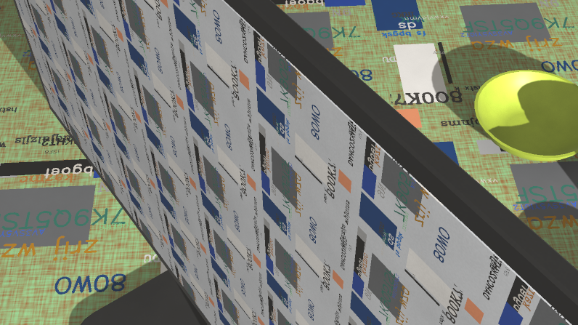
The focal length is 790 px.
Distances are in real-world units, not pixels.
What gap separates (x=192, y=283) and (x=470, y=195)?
36.0 centimetres

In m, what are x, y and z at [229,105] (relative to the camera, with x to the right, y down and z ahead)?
(-0.025, -0.024, 0.328)

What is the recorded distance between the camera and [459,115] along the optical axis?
2.692 feet

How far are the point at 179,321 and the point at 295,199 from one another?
0.37 metres

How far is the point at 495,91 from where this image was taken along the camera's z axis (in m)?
0.81

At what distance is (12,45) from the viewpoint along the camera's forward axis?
0.90 metres

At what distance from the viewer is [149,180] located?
1.678 ft

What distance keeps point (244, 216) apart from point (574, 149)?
489 millimetres

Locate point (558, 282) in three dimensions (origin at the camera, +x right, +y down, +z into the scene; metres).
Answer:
(0.067, 0.030, 0.197)

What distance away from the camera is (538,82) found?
0.82 m

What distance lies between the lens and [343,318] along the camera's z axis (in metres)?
0.33

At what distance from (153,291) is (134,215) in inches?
3.75

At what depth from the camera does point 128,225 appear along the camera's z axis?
732 millimetres

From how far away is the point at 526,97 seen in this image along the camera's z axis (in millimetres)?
822

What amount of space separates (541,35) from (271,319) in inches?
23.97

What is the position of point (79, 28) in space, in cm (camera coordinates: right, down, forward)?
(-12.8, -8.2, 48.2)

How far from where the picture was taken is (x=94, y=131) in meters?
0.59
